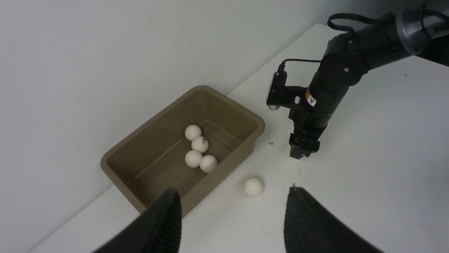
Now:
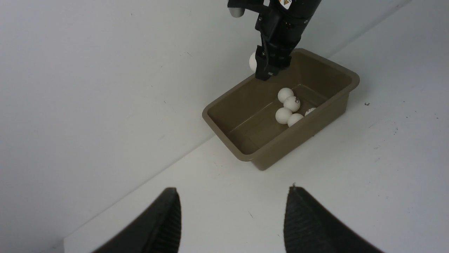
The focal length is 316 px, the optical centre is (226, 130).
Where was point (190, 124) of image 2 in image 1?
[86, 174]
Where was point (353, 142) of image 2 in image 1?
[262, 185]
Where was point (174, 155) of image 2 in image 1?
[68, 211]
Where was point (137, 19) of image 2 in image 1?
[8, 66]
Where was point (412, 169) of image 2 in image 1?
hidden
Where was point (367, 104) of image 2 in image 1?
[272, 143]
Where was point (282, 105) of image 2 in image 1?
[190, 144]
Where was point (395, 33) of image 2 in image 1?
[290, 68]
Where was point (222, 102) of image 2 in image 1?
[125, 148]
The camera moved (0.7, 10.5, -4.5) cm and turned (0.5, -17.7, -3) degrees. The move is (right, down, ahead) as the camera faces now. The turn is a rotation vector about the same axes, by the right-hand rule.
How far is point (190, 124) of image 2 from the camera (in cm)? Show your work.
Same point in image 1: (86, 174)
Lens distortion: small
Corrected for the turn = (86, 174) rotated by (-0.5, 17.7, 3) degrees = (190, 169)
Shift in y = 169 − 124 = 45 px
Pixels from centre = 169 − 130 = 39 px
Depth = (focal length × move down − pixels from centre × move ahead) ÷ shift = (316 × 10.5 − 39 × (-4.5)) ÷ 45 = (3318 − (-175.5)) ÷ 45 = 3493.5 ÷ 45 = 77.6 cm
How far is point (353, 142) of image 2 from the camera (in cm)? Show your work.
Same point in image 1: (262, 185)
Lens distortion: small
Corrected for the turn = (262, 185) rotated by (-0.5, 17.7, 3) degrees = (365, 198)
Shift in y = 198 − 142 = 56 px
Pixels from centre = 198 − 130 = 68 px
Depth = (focal length × move down − pixels from centre × move ahead) ÷ shift = (316 × 10.5 − 68 × (-4.5)) ÷ 56 = (3318 − (-306)) ÷ 56 = 3624 ÷ 56 = 64.7 cm
